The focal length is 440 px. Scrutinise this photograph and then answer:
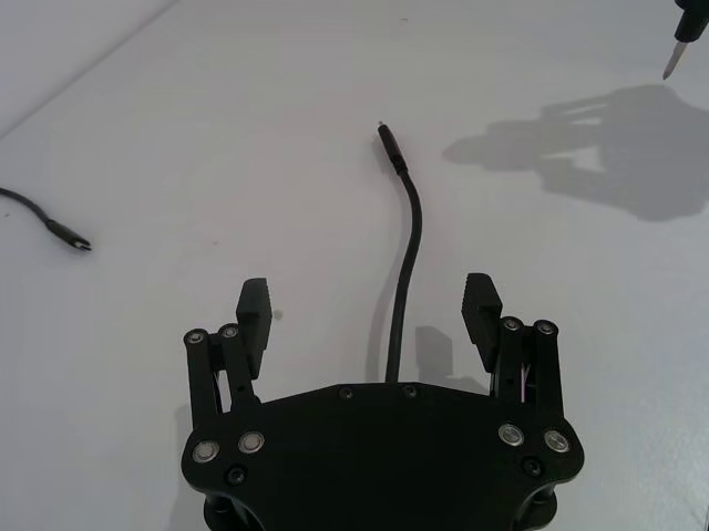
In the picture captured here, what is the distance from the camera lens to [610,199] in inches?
10.40

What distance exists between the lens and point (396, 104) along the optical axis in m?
0.35

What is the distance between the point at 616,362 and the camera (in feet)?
0.70

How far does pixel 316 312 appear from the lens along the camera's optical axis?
26.2cm

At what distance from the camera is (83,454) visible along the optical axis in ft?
0.82

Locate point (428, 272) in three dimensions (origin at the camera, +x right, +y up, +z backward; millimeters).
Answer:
(44, -3, -260)

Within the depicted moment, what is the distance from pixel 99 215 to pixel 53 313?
84mm

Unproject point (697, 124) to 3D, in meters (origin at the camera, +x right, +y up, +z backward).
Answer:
(0.228, 0.095, -0.286)

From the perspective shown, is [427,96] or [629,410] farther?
[427,96]

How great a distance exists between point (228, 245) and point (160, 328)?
0.07m

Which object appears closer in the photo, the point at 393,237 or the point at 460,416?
the point at 460,416

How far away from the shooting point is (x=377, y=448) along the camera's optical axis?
9.7cm

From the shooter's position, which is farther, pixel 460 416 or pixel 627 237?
pixel 627 237

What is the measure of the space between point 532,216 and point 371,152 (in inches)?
4.87

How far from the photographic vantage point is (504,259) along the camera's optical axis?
0.25 metres

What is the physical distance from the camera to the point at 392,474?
9.2cm

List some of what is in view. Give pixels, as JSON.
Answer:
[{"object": "cable", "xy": [407, 278]}, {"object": "plug", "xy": [390, 145]}]

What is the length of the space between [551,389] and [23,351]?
12.81 inches
